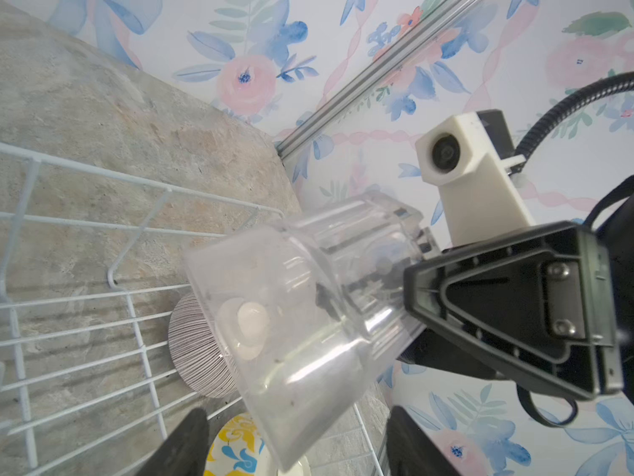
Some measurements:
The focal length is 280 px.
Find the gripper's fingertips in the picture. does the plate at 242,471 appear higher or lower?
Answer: lower
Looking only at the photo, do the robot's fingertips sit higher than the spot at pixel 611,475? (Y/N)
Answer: Y
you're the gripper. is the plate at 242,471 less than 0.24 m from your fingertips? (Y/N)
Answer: Y
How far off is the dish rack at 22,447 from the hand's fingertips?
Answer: 21.3 cm
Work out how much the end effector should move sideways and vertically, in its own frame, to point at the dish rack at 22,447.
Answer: left: 18.1 cm; down: 9.9 cm
